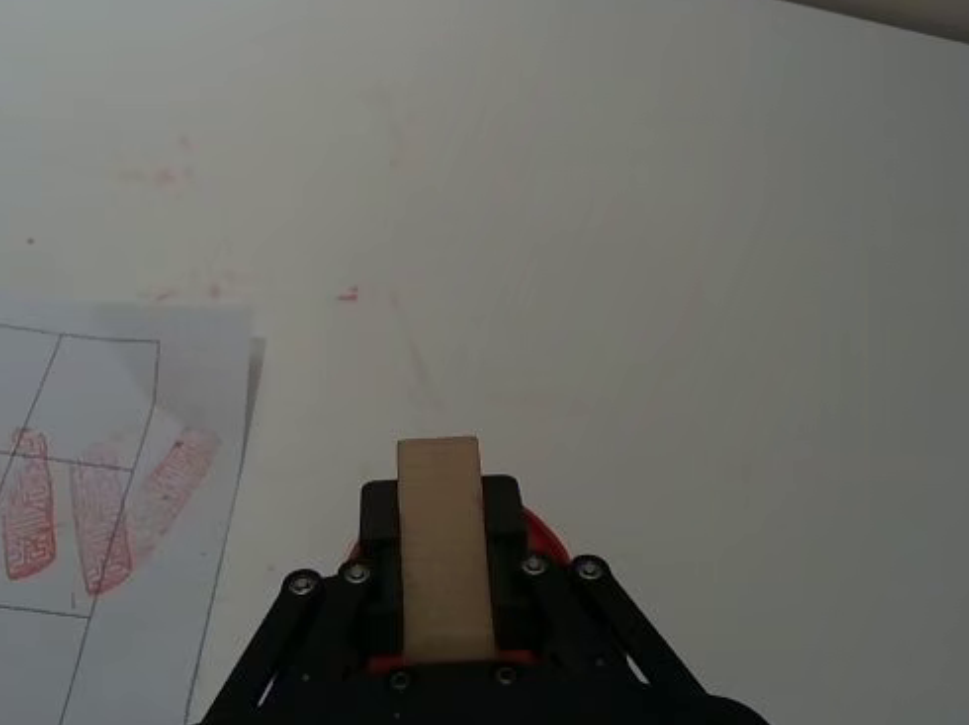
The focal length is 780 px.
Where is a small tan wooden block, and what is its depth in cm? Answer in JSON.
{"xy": [449, 627], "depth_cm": 14.1}
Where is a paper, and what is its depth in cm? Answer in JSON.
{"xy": [14, 471], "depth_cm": 21.9}
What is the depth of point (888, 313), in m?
0.278
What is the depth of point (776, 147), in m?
0.305
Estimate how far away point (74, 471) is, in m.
0.221
